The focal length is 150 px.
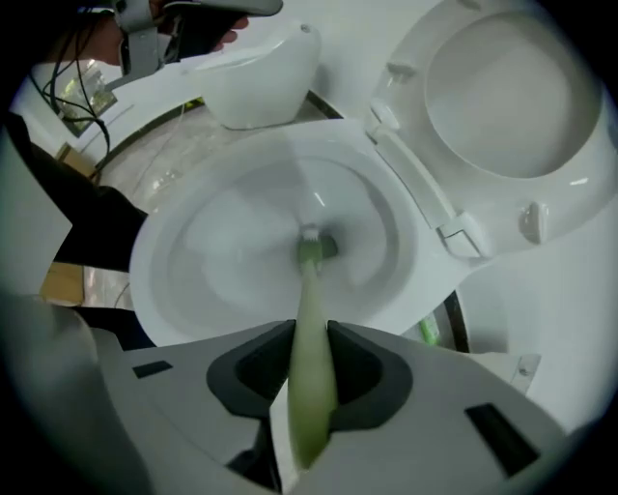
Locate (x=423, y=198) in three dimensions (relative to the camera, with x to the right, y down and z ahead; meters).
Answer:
(0.169, -0.075, 0.184)

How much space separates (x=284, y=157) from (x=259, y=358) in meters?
0.264

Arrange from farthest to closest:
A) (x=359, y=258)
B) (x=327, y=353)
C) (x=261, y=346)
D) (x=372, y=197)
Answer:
(x=359, y=258) > (x=372, y=197) > (x=327, y=353) > (x=261, y=346)

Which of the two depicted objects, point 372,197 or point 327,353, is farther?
point 372,197

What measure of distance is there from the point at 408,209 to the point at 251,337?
0.832ft

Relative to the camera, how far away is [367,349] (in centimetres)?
6.1

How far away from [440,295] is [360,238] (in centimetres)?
20.9

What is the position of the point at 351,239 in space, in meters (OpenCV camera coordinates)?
(0.099, -0.021, 0.361)

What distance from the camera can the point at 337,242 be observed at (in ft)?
1.316

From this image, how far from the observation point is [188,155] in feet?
2.060

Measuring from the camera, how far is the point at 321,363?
76 mm

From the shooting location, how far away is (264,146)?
0.639 feet

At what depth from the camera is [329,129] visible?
0.726 feet

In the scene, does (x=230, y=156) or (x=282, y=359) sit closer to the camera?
(x=282, y=359)

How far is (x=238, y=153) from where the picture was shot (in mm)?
185

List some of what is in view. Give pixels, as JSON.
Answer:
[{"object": "bowl", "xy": [194, 261]}]

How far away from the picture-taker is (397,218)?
8.78 inches

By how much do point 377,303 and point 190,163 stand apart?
1040mm
